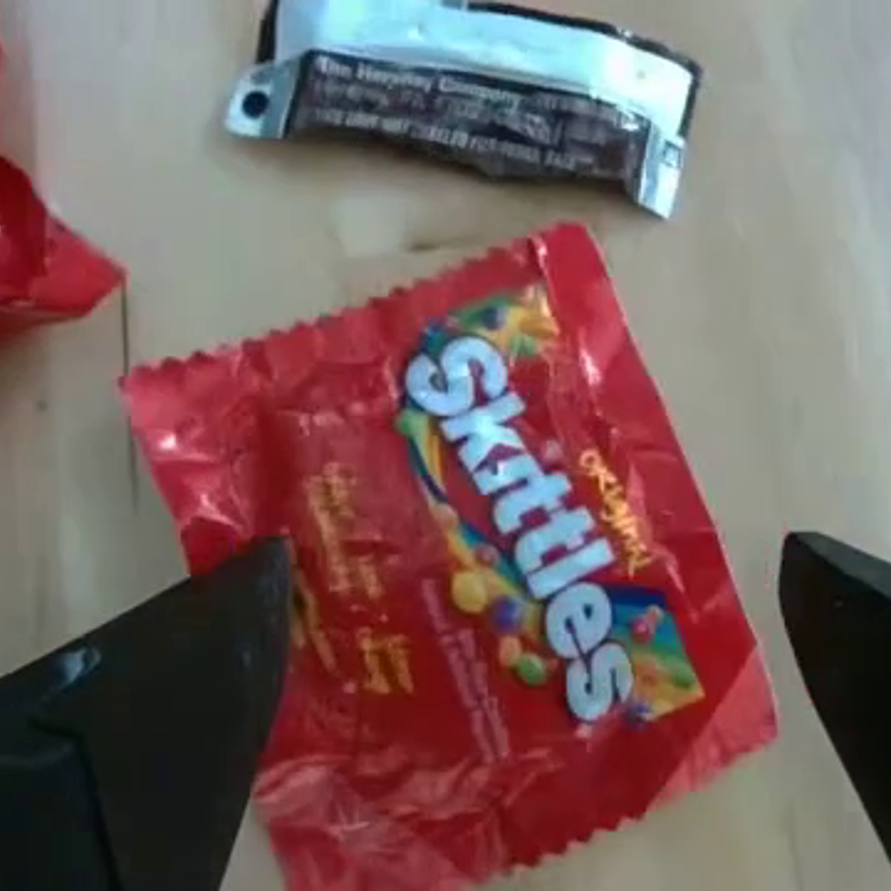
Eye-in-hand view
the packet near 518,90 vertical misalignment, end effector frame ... up: 63 mm
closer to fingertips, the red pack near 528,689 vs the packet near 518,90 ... the red pack
